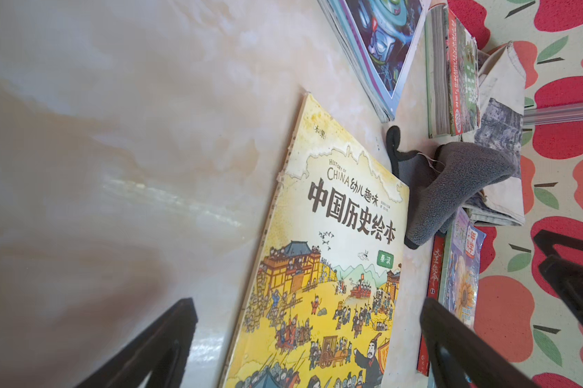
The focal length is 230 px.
Prompt: If this photo were flipped vertically, which side would the grey fleece cloth at pixel x=477, y=166 be on, right or left?
Response: Right

Prompt: Suppose another picture is butted against this photo's left edge. Is the grey fleece cloth at pixel x=477, y=166 nearer that shared border than the opposite edge?
Response: No

